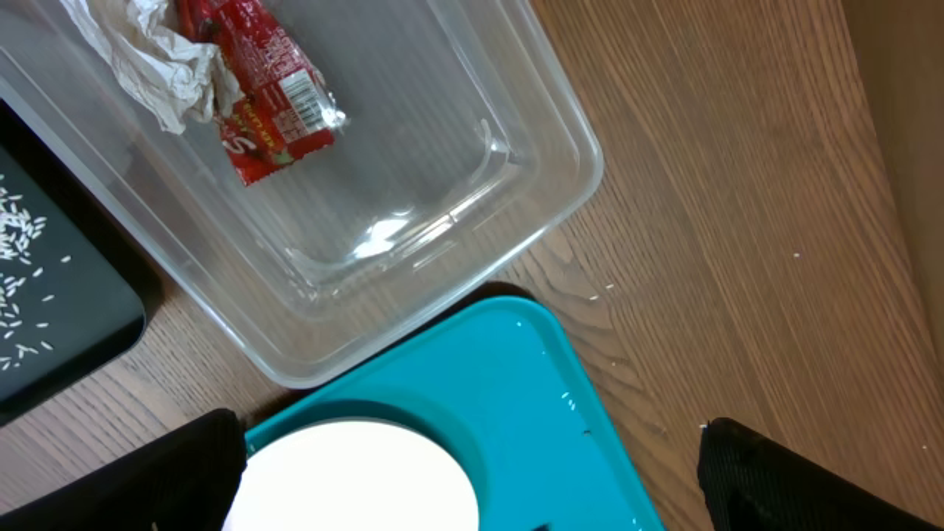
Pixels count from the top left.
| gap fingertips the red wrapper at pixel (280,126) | 22 centimetres |
